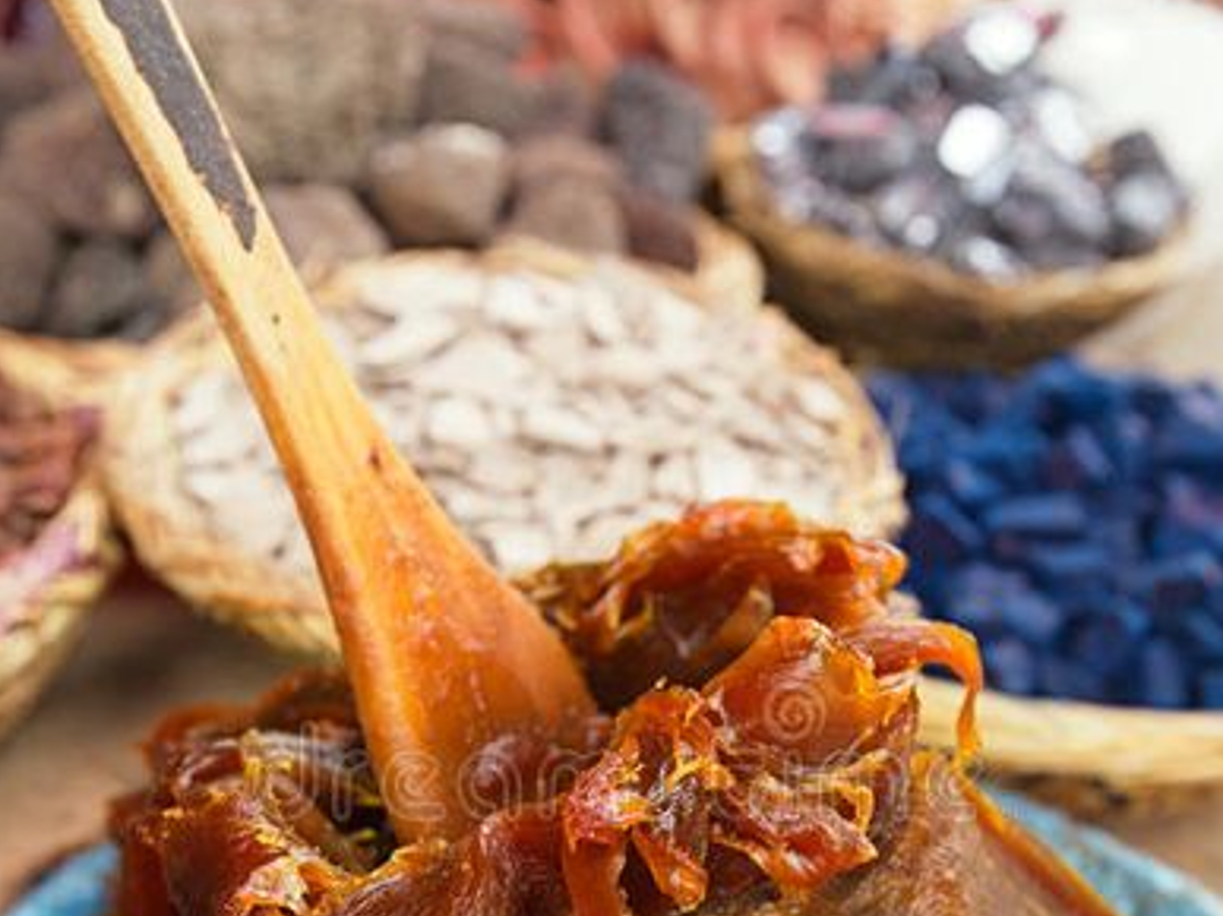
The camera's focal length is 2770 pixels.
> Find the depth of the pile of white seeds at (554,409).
Around 83.5 cm.
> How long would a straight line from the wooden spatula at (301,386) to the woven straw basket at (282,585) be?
About 20.8 cm apart.
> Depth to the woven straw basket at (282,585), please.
Around 77.2 cm.
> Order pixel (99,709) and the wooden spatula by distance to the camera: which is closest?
The wooden spatula, by the look of it.
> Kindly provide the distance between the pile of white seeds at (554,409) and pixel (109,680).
Close to 17.3 cm.
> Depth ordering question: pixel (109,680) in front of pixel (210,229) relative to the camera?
No.
